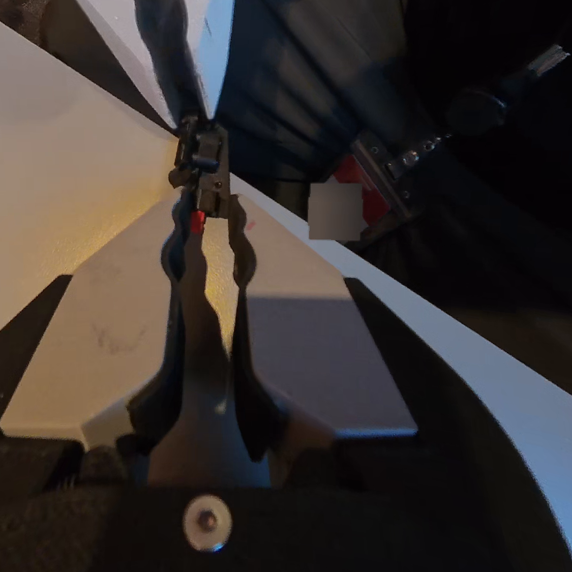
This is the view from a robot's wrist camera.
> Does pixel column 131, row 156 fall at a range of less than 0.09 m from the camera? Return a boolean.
false
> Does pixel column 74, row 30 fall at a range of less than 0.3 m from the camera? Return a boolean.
true
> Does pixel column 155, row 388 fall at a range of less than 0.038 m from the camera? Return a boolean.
false
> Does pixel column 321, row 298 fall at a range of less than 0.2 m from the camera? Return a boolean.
true
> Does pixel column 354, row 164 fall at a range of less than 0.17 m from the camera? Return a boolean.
false
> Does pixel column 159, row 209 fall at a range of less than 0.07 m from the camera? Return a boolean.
false
